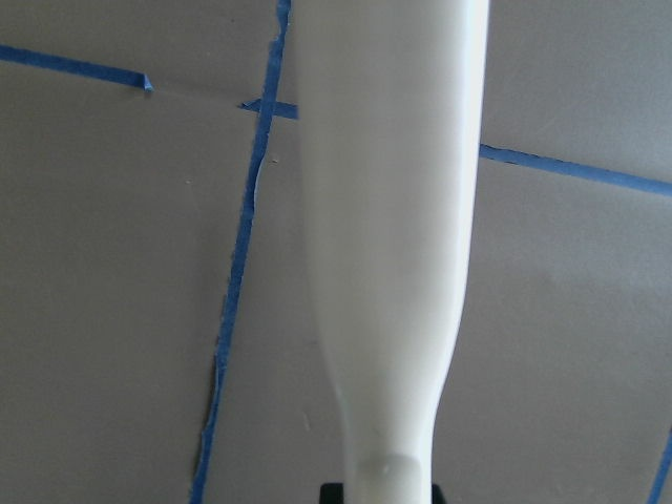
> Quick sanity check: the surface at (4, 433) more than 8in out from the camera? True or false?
True
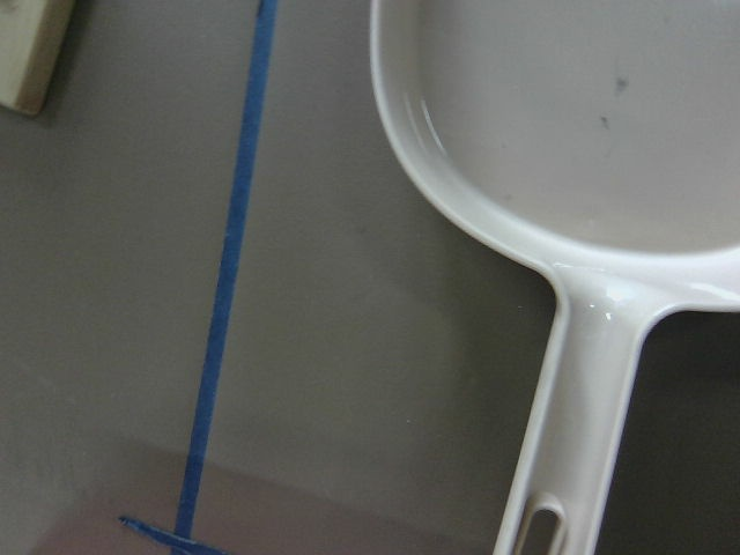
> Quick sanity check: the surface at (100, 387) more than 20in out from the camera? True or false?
False
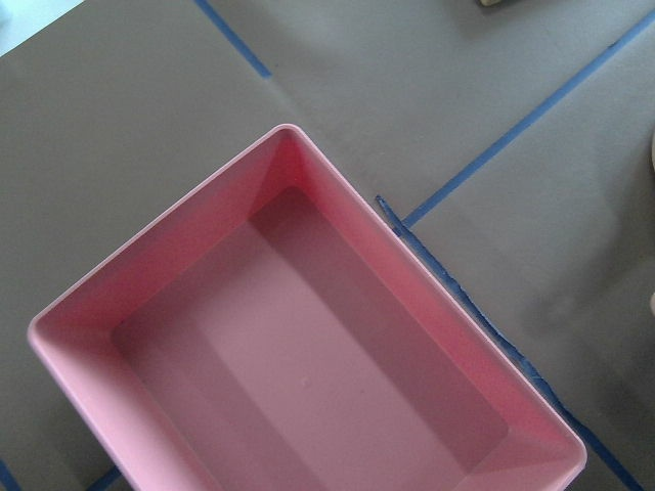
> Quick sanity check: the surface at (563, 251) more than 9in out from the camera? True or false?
True
